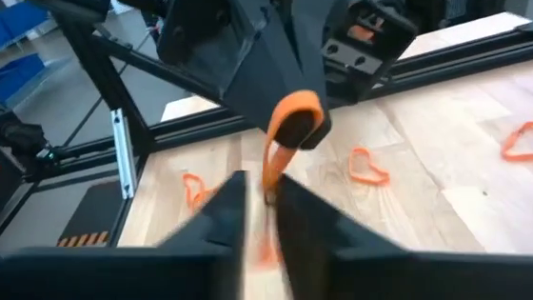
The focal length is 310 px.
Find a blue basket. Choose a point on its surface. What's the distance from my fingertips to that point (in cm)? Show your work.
Where the fingertips would meet: at (263, 183), depth ≈ 10.9 cm
Blue basket: at (9, 79), depth ≈ 331.2 cm
Ahead = object depth − fingertip depth = 331.2 − 10.9 = 320.3 cm
Right of the fingertips ≈ -244.1 cm
Down from the fingertips ≈ -57.4 cm
Distance = √(ahead² + right² + down²) = √(320.3² + (-244.1)² + (-57.4)²) = 406.8 cm
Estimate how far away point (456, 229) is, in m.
0.310
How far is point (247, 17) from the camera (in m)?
0.104
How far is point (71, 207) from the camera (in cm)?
191.0
